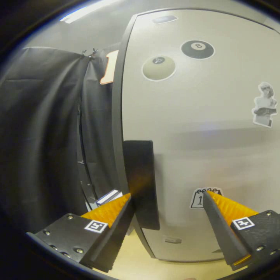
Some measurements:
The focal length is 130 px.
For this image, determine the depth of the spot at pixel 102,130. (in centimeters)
About 83.6 centimeters.
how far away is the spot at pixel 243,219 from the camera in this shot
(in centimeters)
About 5.0 centimeters.
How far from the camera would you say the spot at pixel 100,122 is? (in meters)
About 0.834 meters.
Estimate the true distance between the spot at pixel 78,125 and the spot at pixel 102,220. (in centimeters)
About 84.8 centimeters.
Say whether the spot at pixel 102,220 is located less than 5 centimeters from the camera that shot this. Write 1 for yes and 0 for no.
0
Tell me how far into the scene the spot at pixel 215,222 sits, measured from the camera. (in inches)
About 2.9 inches.
